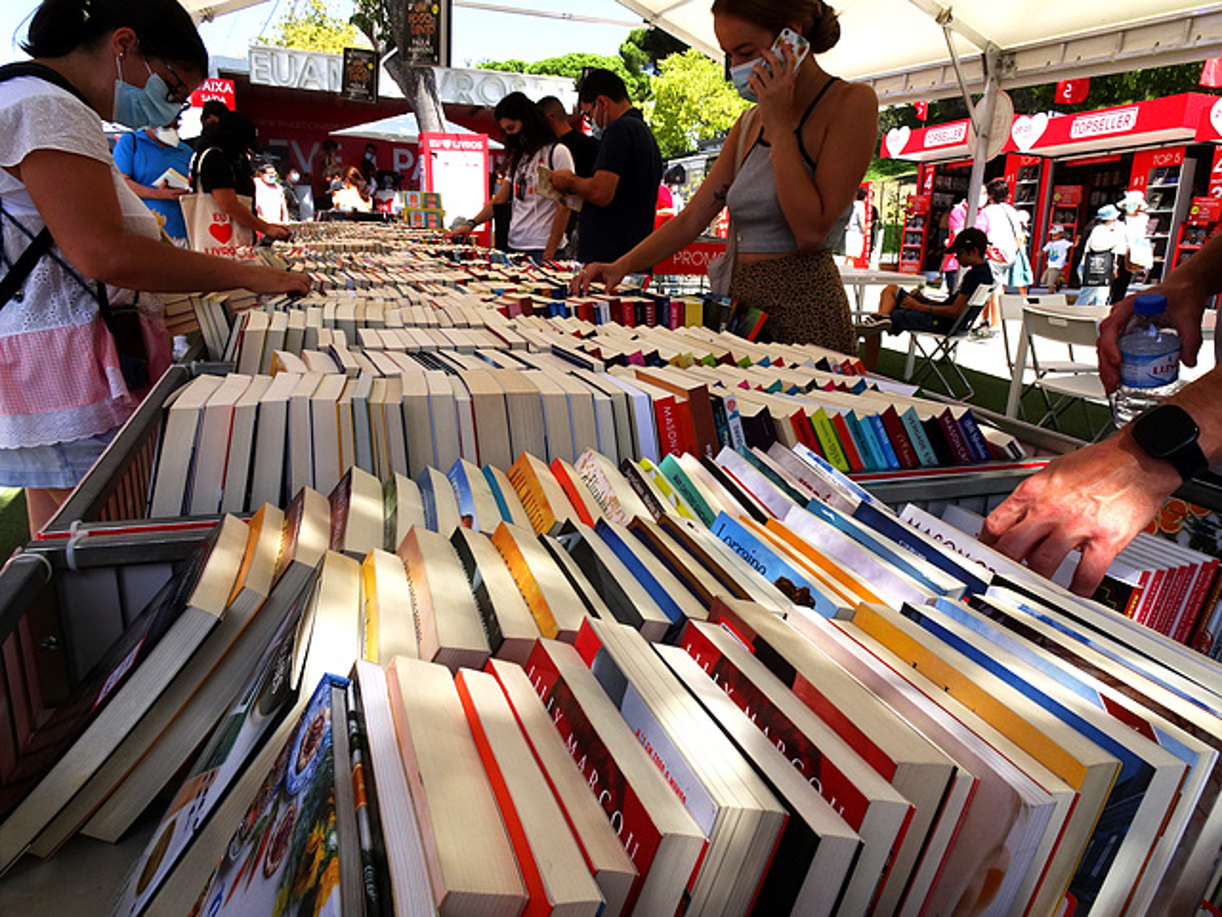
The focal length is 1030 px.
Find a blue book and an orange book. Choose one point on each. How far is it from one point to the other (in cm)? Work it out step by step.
Blue book: pixel (923, 547), depth ≈ 114.2 cm
Orange book: pixel (526, 579), depth ≈ 105.3 cm
Gap across the image ≈ 43.4 cm
Depth gap = 114.2 - 105.3 = 8.9 cm
Straight-line distance = √(gap across the image² + depth gap²) = √(43.4² + 8.9²) = 44.3 cm
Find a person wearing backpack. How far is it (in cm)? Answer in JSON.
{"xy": [526, 182], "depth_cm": 467.1}
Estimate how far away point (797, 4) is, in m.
2.22
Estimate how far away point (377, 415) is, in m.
1.53
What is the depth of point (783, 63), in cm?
218.0
